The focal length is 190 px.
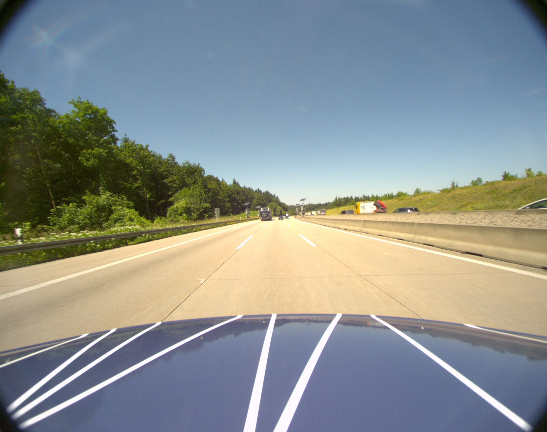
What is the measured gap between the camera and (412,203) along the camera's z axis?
163 feet

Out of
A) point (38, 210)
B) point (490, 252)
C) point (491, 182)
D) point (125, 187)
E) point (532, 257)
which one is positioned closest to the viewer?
point (532, 257)

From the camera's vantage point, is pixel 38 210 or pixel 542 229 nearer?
pixel 542 229

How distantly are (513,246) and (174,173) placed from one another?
65173mm

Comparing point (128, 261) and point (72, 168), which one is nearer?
point (128, 261)

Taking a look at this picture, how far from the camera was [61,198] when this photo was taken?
3055cm

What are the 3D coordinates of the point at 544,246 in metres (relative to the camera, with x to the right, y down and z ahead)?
(6.86, 0.73, 4.88)

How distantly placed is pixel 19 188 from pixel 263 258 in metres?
34.3

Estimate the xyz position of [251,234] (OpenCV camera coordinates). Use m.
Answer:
(-2.11, 1.46, 17.58)

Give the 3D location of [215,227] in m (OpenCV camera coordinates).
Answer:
(-8.39, 1.37, 27.40)

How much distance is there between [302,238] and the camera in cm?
1307

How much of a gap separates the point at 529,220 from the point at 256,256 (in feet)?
35.6

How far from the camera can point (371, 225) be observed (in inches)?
557

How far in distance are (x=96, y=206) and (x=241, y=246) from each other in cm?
1579

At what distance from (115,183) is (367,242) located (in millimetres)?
46551

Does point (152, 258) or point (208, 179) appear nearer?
point (152, 258)

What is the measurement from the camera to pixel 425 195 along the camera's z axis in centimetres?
4912

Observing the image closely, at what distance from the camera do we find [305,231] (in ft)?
60.6

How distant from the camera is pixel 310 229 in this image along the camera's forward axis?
21215 millimetres

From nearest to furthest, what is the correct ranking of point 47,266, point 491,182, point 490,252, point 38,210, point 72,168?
point 490,252 → point 47,266 → point 38,210 → point 72,168 → point 491,182

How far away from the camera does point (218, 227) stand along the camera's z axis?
93.2ft

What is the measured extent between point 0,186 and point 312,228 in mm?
30721

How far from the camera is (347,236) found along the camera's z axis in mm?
14009
